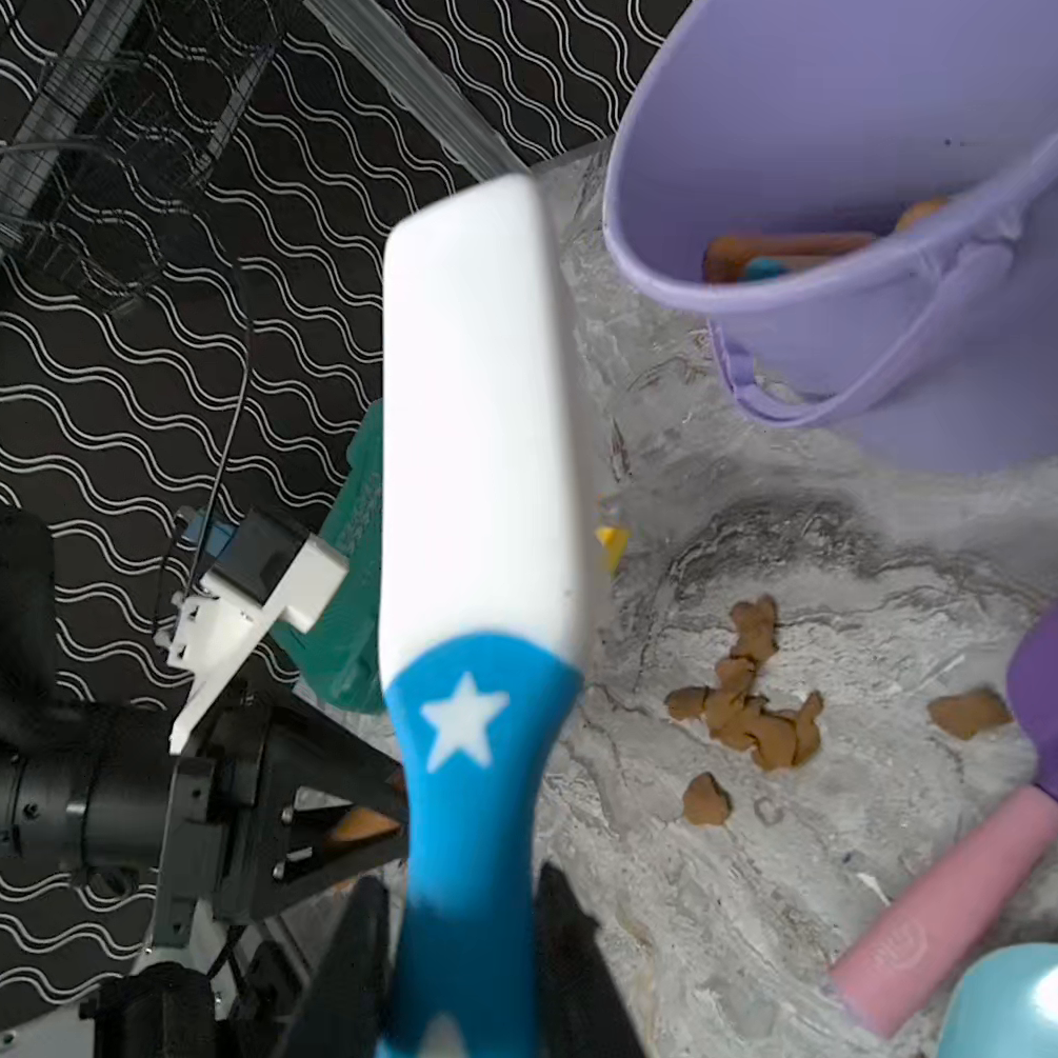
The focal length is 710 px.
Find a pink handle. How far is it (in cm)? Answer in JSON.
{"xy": [931, 926], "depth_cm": 25.6}
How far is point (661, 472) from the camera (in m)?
0.468
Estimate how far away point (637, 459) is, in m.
0.488
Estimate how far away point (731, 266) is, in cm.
29.6
